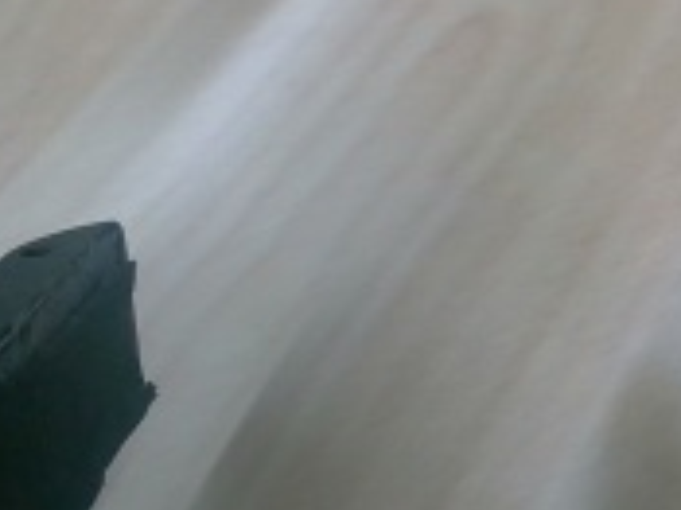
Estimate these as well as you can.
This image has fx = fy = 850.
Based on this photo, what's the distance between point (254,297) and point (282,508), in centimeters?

3.1 cm

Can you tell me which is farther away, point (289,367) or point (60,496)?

Point (289,367)

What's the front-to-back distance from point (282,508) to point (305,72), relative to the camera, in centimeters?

2.6 cm

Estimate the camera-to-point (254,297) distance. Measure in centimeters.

12.5 cm

